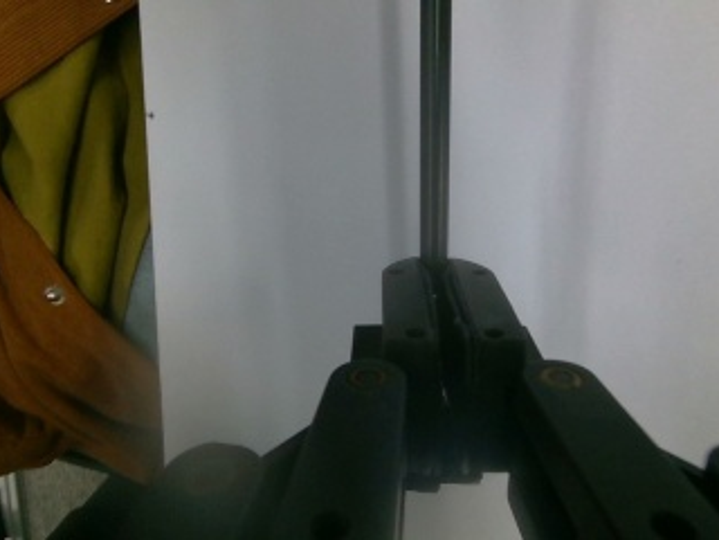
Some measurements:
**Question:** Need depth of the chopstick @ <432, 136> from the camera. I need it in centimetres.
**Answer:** 10.0 centimetres.

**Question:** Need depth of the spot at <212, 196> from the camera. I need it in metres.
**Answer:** 0.176 metres.

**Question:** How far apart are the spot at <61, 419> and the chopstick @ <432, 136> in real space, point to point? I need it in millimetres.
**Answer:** 290 millimetres.

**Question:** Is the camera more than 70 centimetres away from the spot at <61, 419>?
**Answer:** No.

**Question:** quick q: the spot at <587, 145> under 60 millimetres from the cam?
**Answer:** No.

